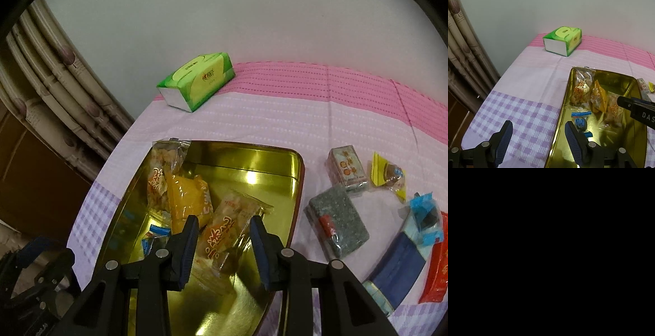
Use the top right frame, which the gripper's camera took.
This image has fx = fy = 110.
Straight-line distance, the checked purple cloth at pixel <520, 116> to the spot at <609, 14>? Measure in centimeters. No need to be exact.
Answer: 51 centimetres
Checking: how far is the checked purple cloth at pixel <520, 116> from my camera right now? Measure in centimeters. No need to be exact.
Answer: 24 centimetres
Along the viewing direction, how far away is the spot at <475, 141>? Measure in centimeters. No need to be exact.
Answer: 19 centimetres
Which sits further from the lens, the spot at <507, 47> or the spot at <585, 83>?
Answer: the spot at <507, 47>
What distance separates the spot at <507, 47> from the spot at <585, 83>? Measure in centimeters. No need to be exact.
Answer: 64 centimetres
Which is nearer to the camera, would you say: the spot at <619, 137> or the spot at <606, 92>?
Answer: the spot at <619, 137>
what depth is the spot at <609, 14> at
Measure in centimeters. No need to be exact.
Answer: 35 centimetres
